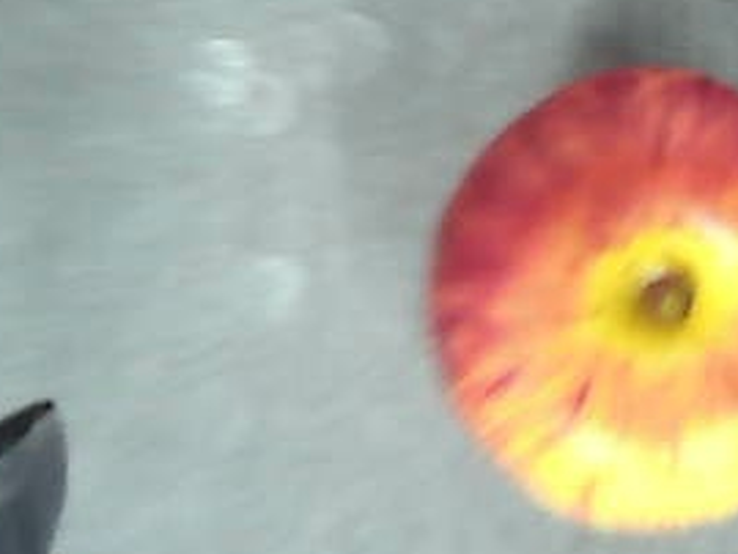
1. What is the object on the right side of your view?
An apple
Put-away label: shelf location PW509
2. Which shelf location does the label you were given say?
PW509
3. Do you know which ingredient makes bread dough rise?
Yeast
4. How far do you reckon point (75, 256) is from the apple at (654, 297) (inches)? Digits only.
5.9
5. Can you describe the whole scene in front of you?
A red and yellow apple sits on a plain grey surface, partly cut off by the right edge of the view. A dark, pointed tip, probably part of my gripper, pokes in at the lower left. The image is a little blurry, and there are a few soft bright reflections on the surface.
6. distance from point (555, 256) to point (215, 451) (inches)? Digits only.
4.5
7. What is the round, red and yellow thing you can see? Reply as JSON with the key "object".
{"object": "apple"}
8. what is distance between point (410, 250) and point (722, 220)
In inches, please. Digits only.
3.7
